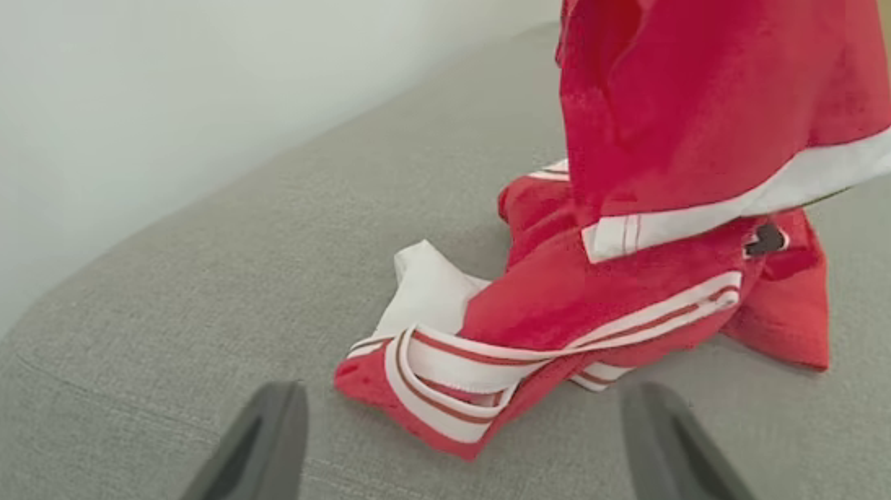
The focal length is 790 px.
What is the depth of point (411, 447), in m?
0.356
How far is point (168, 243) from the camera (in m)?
0.478
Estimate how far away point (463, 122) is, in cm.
65.7
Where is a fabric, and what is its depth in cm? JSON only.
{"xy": [570, 321], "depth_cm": 33.3}
